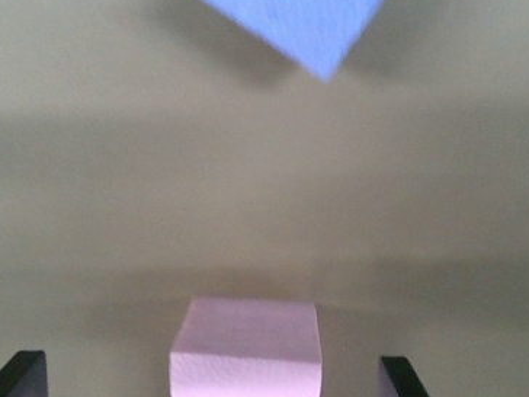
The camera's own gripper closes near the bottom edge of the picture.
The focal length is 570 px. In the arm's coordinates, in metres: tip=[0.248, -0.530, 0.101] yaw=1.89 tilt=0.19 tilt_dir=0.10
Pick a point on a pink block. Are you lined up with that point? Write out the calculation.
Pink block: pixel (246, 355)
Where the gripper would land: (236, 240)
Error right in the picture ≈ 0.007 m
Error up in the picture ≈ -0.027 m
Picture right, in the arm's axes = (cos(yaw), sin(yaw)) = (cos(1.89), sin(1.89)) = (-0.314, 0.949)
Picture up, in the arm's axes = (-sin(yaw), cos(yaw)) = (-0.949, -0.314)
Move = error right × picture right + error up × picture up = 0.007 × (-0.314, 0.949) + (-0.027) × (-0.949, -0.314) = (0.023, 0.015) m
New position = tip + move = (0.248, -0.530) + (0.023, 0.015) = (0.271, -0.515) m
Length of the move = √(0.023² + 0.015²) = 0.027 m
Lined up (within 0.02 m)? 0.027 ≥ 0.02, so no
